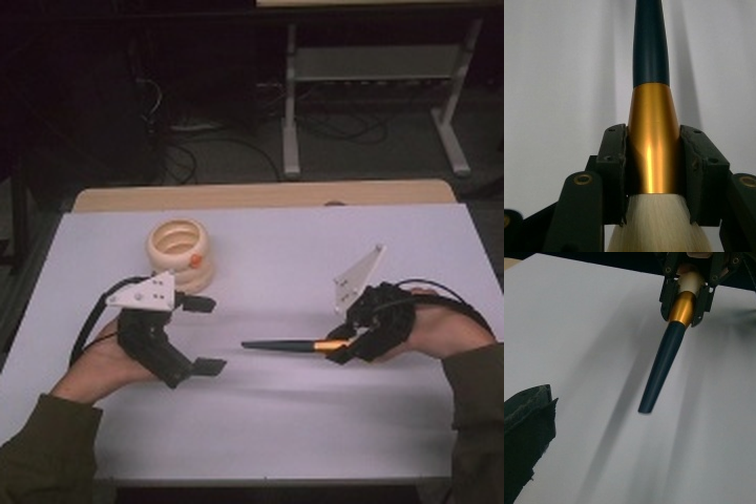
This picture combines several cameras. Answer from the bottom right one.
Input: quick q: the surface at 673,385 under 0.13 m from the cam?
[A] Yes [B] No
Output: [B]
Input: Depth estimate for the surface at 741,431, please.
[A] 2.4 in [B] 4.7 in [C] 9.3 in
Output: [C]
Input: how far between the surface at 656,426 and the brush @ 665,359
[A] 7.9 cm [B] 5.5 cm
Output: [A]
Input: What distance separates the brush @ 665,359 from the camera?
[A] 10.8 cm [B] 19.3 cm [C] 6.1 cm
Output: [B]
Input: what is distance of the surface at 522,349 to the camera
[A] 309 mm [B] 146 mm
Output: [A]
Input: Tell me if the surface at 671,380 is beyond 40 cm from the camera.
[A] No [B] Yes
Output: [A]
